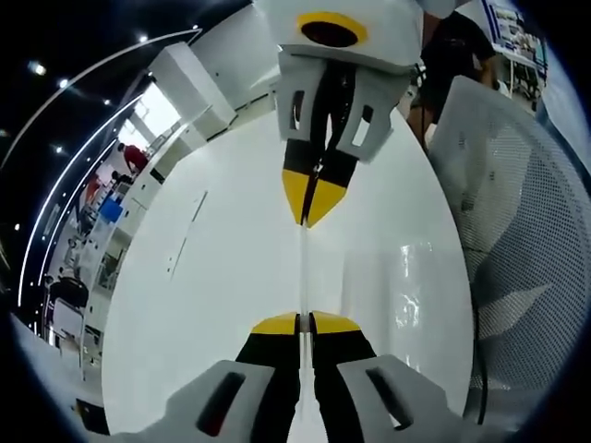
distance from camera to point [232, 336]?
Around 0.26 meters.
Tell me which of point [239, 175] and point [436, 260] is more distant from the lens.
Point [239, 175].
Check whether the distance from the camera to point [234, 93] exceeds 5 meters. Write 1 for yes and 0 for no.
0
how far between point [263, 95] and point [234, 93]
Around 0.72 meters.
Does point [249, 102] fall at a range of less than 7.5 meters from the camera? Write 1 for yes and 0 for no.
1
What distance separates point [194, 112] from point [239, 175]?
Around 4.04 meters.
